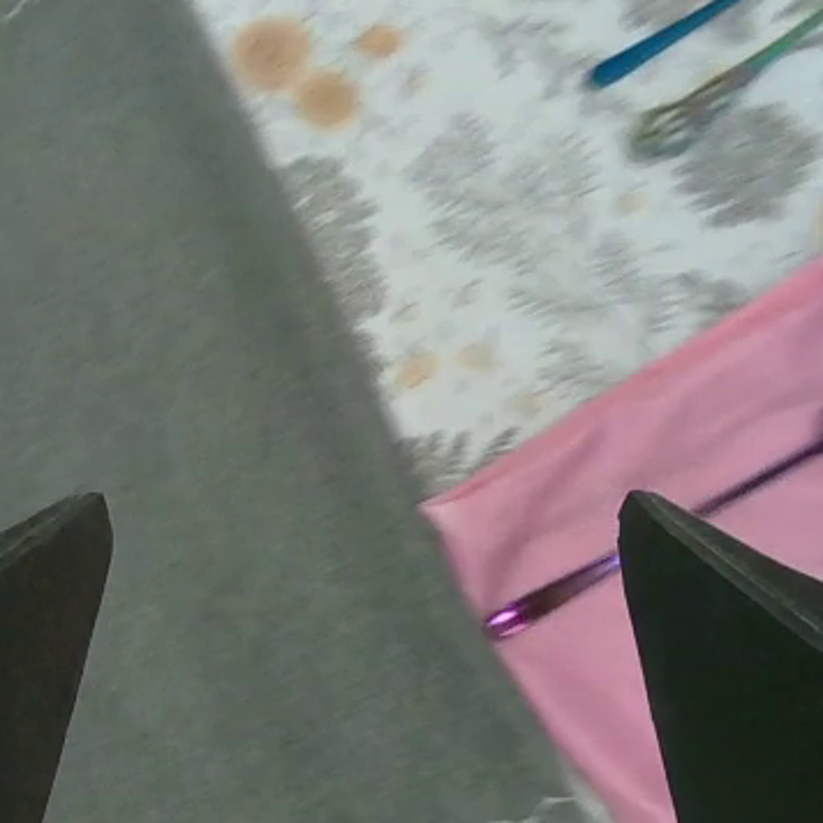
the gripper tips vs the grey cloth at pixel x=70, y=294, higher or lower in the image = lower
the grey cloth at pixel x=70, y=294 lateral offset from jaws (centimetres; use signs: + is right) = -14.4
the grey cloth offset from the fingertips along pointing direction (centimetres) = 23.7
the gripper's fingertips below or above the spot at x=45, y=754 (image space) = above
